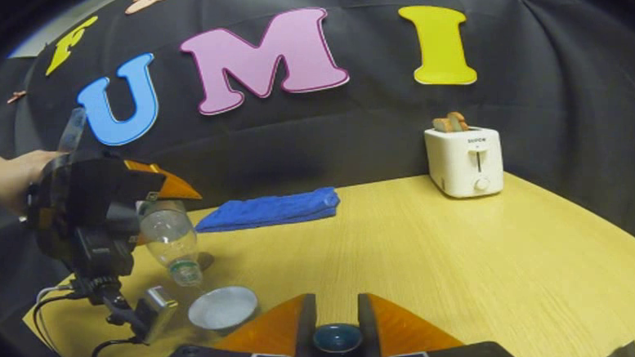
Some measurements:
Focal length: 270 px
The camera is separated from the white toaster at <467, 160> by 47 centimetres.
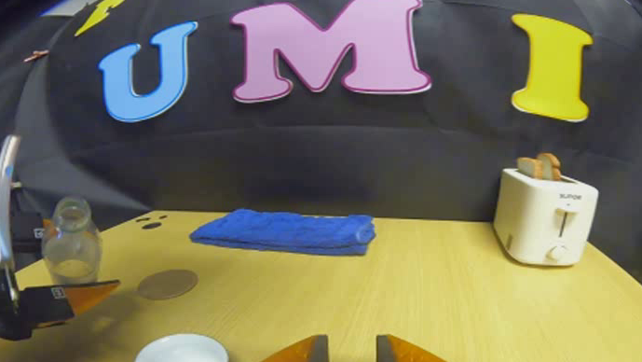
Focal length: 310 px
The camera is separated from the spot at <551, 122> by 48 centimetres.
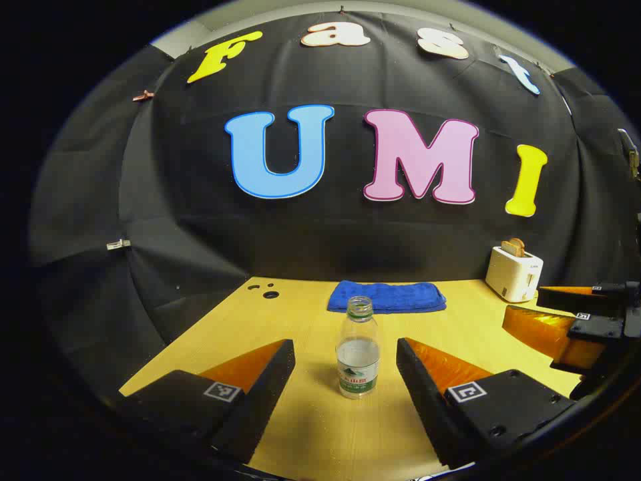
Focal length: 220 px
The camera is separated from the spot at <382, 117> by 50 centimetres.
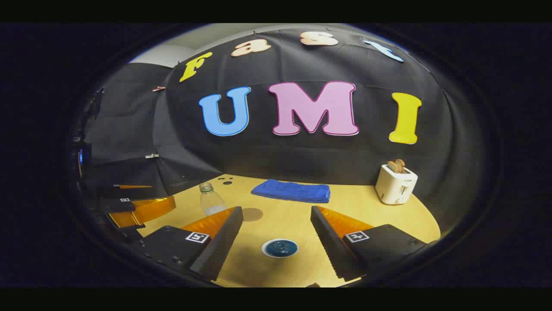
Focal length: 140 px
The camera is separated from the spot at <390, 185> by 43 centimetres.
